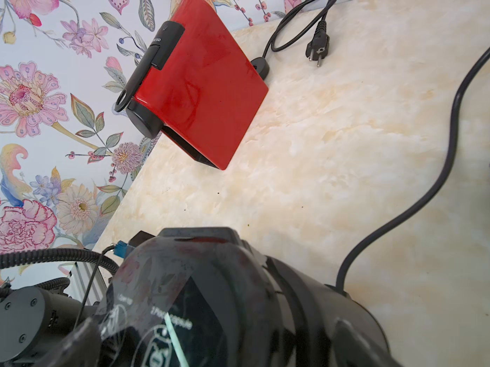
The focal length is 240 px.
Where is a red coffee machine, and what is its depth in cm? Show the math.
Position in the image: (201, 91)
Edge pixels: (147, 50), (254, 116)
Size in pixels = sqrt((254 - 147)^2 + (116 - 50)^2) = 126 px
Physical size: about 21.1 cm
Depth = focal length * physical size / size in pixels = 240 * 21.1 / 126 = 40.2 cm
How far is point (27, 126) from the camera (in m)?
0.55
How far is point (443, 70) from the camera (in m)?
0.28
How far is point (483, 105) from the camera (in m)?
0.24
